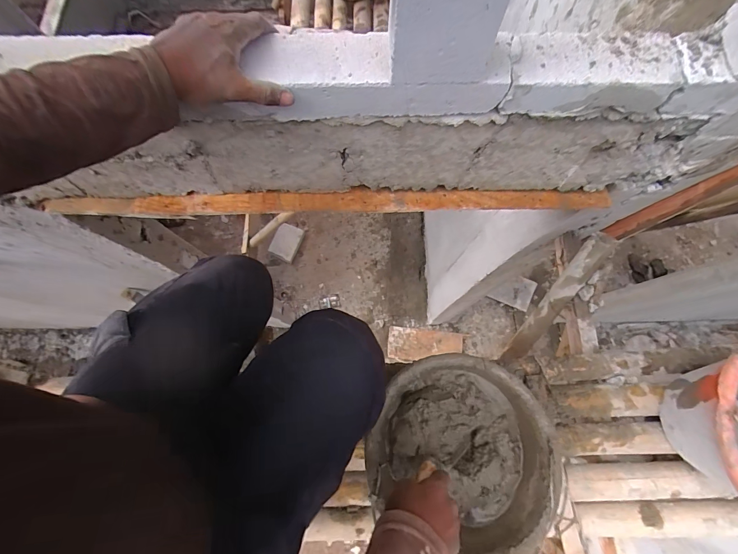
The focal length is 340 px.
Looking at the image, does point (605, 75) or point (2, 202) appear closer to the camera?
point (605, 75)

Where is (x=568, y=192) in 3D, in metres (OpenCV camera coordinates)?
(0.354, -0.150, 0.610)

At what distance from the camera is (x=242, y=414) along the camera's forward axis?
401 millimetres

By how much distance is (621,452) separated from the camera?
661mm

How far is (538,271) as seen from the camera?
2475mm

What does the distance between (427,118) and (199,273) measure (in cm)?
41.5

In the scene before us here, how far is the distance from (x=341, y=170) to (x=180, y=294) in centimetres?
31.3

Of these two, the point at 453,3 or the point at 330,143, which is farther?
the point at 330,143

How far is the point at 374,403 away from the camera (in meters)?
0.43

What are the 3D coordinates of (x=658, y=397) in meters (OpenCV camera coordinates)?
(0.556, 0.232, 0.663)

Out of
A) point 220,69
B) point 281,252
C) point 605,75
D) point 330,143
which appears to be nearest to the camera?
point 220,69

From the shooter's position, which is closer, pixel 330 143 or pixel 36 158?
pixel 36 158

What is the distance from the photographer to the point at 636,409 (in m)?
0.67

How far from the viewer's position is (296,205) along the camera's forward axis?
0.61m

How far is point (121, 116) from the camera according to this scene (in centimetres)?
33.9

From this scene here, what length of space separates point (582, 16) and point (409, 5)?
63.5 centimetres

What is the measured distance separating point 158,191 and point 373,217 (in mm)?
2035

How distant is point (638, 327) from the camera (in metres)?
2.29

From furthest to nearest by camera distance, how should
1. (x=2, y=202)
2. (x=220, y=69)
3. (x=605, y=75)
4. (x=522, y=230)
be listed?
(x=522, y=230)
(x=2, y=202)
(x=605, y=75)
(x=220, y=69)

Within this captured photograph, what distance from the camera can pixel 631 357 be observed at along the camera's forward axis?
27.65 inches

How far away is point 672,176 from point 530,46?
1.293 feet

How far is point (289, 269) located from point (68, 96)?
7.251ft

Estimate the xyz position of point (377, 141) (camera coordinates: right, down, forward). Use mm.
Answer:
(12, -191, 485)
